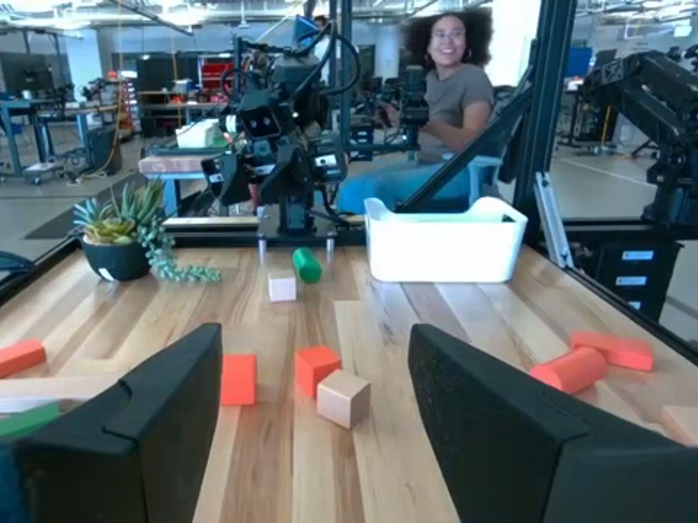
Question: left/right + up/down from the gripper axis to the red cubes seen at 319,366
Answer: Go 19 millimetres right and 155 millimetres down.

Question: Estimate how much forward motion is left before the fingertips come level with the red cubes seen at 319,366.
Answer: 240 millimetres along the approach axis.

